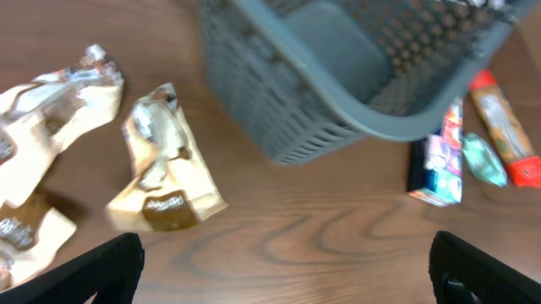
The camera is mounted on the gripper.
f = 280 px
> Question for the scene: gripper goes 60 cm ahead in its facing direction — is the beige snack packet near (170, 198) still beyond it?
no
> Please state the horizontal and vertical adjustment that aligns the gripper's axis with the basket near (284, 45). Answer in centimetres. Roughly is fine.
1 cm right; 5 cm up
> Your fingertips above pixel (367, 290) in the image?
yes
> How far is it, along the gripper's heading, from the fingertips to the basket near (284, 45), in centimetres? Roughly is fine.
14 cm
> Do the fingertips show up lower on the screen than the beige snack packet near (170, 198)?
yes
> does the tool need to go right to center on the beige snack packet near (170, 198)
no
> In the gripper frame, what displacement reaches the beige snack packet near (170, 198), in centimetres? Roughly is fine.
14 cm left; 16 cm down; 25 cm forward
